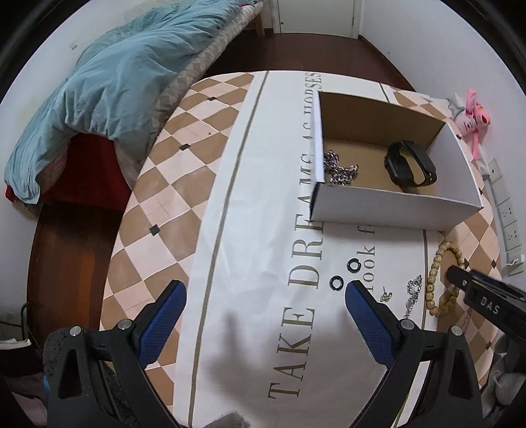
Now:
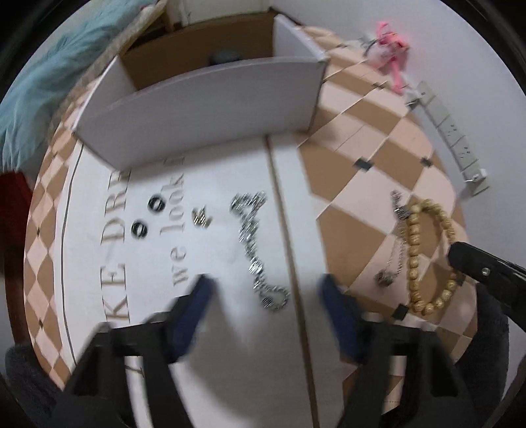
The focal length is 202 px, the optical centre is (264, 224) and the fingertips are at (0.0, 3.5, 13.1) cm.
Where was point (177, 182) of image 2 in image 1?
[369, 251]
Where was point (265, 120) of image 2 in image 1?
[427, 223]
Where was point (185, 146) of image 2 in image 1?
[375, 223]
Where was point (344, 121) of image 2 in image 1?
[461, 228]
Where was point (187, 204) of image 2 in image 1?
[375, 273]
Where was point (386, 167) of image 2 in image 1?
[476, 267]
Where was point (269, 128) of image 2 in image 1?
[427, 227]
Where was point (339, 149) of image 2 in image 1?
[457, 250]
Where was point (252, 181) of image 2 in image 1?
[416, 266]
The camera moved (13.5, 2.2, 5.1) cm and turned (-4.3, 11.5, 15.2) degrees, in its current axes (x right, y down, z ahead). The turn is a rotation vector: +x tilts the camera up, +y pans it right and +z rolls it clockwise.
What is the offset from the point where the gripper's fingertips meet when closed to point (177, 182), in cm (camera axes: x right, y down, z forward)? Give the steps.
Same point in image 1: (369, 251)
Lens distortion: too large to triangulate
Estimated depth ≈ 14.4 cm
Right of the camera ≈ -6.7 cm
Down from the camera ≈ -3.2 cm
Offset = (right, down, depth) − fingertips = (-6.7, -3.2, 14.4) − (0.0, 3.5, 13.1) = (-6.7, -6.7, 1.3) cm
Between the fingers? no
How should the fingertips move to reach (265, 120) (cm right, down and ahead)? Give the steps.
Same point in image 1: (427, 223)
Lens distortion: too large to triangulate
Estimated depth ≈ 13.8 cm
Right of the camera ≈ 0.0 cm
Down from the camera ≈ -7.8 cm
Offset = (right, down, depth) − fingertips = (0.0, -7.8, 13.8) − (0.0, 3.5, 13.1) = (0.0, -11.3, 0.7) cm
Between the fingers? no
